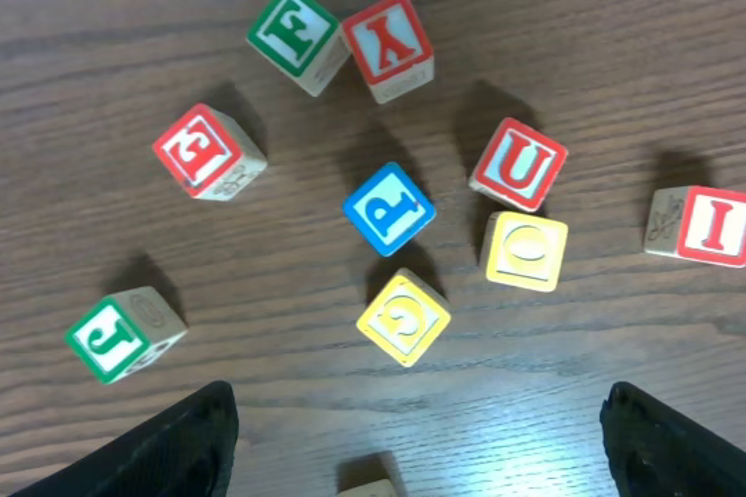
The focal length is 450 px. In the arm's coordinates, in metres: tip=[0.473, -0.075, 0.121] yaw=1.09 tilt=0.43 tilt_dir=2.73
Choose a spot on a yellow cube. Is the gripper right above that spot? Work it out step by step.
Yellow cube: at (404, 319)
Spot straight below the gripper: (419, 321)
Offset right in the image ~ -0.006 m
Offset up in the image ~ 0.001 m
Image right, in the arm's axes = (cos(yaw), sin(yaw)) = (cos(1.09), sin(1.09)) = (0.462, 0.887)
Image up, in the arm's axes = (-sin(yaw), cos(yaw)) = (-0.887, 0.462)
Move = offset right * image right + offset up * image up = -0.006 * (0.462, 0.887) + 0.001 * (-0.887, 0.462) = (-0.004, -0.005) m
Target = tip + move = (0.473, -0.075) + (-0.004, -0.005) = (0.469, -0.080) m
Distance to move = sqrt((-0.004)**2 + (-0.005)**2) = 0.006 m
Lined up (within 0.02 m)? 0.006 < 0.02, so yes
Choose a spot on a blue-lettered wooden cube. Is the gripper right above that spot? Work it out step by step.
Blue-lettered wooden cube: at (388, 209)
Spot straight below the gripper: (419, 321)
Offset right in the image ~ -0.012 m
Offset up in the image ~ 0.048 m
Image right, in the arm's axes = (cos(yaw), sin(yaw)) = (cos(1.09), sin(1.09)) = (0.462, 0.887)
Image up, in the arm's axes = (-sin(yaw), cos(yaw)) = (-0.887, 0.462)
Move = offset right * image right + offset up * image up = -0.012 * (0.462, 0.887) + 0.048 * (-0.887, 0.462) = (-0.048, 0.012) m
Target = tip + move = (0.473, -0.075) + (-0.048, 0.012) = (0.425, -0.063) m
Distance to move = sqrt((-0.048)**2 + 0.012**2) = 0.049 m
Lined up (within 0.02 m)? 0.049 >= 0.02, so no
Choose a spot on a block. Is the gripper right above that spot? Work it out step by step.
Block: at (130, 329)
Spot straight below the gripper: (419, 321)
Offset right in the image ~ -0.128 m
Offset up in the image ~ -0.006 m
Image right, in the arm's axes = (cos(yaw), sin(yaw)) = (cos(1.09), sin(1.09)) = (0.462, 0.887)
Image up, in the arm's axes = (-sin(yaw), cos(yaw)) = (-0.887, 0.462)
Move = offset right * image right + offset up * image up = -0.128 * (0.462, 0.887) + (-0.006) * (-0.887, 0.462) = (-0.054, -0.116) m
Target = tip + move = (0.473, -0.075) + (-0.054, -0.116) = (0.419, -0.191) m
Distance to move = sqrt((-0.054)**2 + (-0.116)**2) = 0.128 m
Lined up (within 0.02 m)? 0.128 >= 0.02, so no
